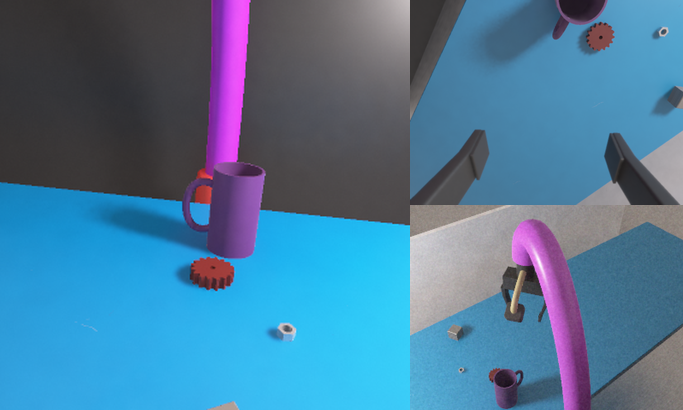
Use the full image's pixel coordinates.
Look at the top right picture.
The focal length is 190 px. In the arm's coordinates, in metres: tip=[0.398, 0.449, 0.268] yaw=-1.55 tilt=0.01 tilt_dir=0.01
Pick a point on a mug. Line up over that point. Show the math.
Mug: at (575, 8)
Spot straight below the gripper: (549, 38)
Offset right in the image ≈ 0.045 m
Offset up in the image ≈ 0.053 m
Image right, in the arm's axes = (cos(yaw), sin(yaw)) = (cos(-1.55), sin(-1.55)) = (0.021, -1.000)
Image up, in the arm's axes = (-sin(yaw), cos(yaw)) = (1.000, 0.021)
Move = offset right · image right + offset up · image up = 0.045 · (0.021, -1.000) + 0.053 · (1.000, 0.021) = (0.054, -0.044) m
Target = tip + move = (0.398, 0.449) + (0.054, -0.044) = (0.452, 0.405) m
Length of the move = √(0.054² + (-0.044)²) = 0.070 m
Lined up before the move (within 0.02 m)? 0.070 ≥ 0.02, so no
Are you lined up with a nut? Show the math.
Nut: at (664, 32)
Spot straight below the gripper: (549, 38)
Offset right in the image ≈ 0.219 m
Offset up in the image ≈ 0.015 m
Image right, in the arm's axes = (cos(yaw), sin(yaw)) = (cos(-1.55), sin(-1.55)) = (0.021, -1.000)
Image up, in the arm's axes = (-sin(yaw), cos(yaw)) = (1.000, 0.021)
Move = offset right · image right + offset up · image up = 0.219 · (0.021, -1.000) + 0.015 · (1.000, 0.021) = (0.020, -0.219) m
Target = tip + move = (0.398, 0.449) + (0.020, -0.219) = (0.418, 0.230) m
Length of the move = √(0.020² + (-0.219)²) = 0.220 m
Lined up (within 0.02 m)? 0.220 ≥ 0.02, so no
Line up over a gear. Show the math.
Gear: at (604, 38)
Spot straight below the gripper: (549, 38)
Offset right in the image ≈ 0.103 m
Offset up in the image ≈ 0.005 m
Image right, in the arm's axes = (cos(yaw), sin(yaw)) = (cos(-1.55), sin(-1.55)) = (0.021, -1.000)
Image up, in the arm's axes = (-sin(yaw), cos(yaw)) = (1.000, 0.021)
Move = offset right · image right + offset up · image up = 0.103 · (0.021, -1.000) + 0.005 · (1.000, 0.021) = (0.007, -0.103) m
Target = tip + move = (0.398, 0.449) + (0.007, -0.103) = (0.405, 0.346) m
Length of the move = √(0.007² + (-0.103)²) = 0.103 m
Lined up before the move (within 0.02 m)? 0.103 ≥ 0.02, so no
